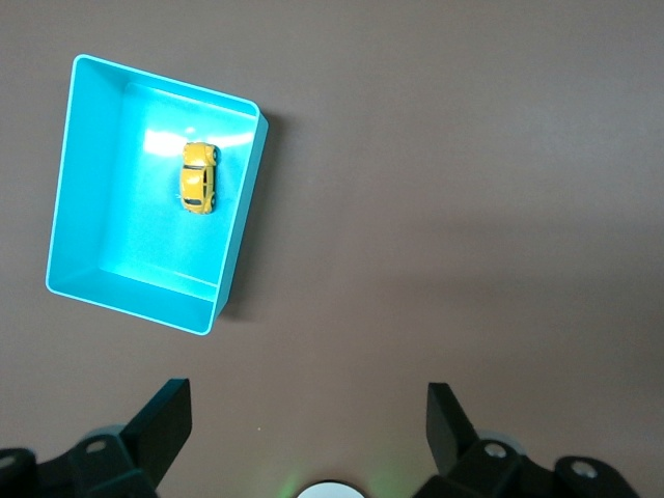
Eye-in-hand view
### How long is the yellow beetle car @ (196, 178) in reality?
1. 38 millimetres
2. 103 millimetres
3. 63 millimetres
2

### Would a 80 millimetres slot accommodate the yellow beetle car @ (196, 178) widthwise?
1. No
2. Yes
2

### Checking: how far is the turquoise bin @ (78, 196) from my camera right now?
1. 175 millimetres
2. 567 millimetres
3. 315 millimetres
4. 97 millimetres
2

